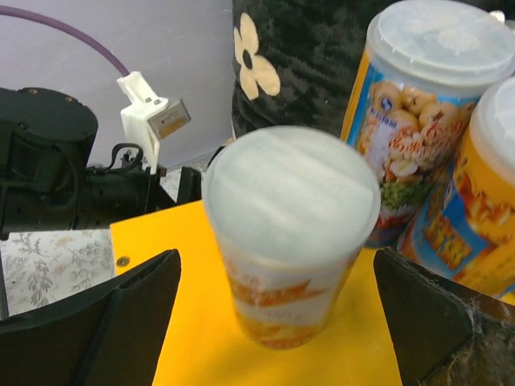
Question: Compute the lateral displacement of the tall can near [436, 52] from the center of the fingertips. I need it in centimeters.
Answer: right by 6.5 cm

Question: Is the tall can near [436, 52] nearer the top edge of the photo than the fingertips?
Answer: yes

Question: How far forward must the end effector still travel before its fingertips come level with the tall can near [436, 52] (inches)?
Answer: about 2.3 in

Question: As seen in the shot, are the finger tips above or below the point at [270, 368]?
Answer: above

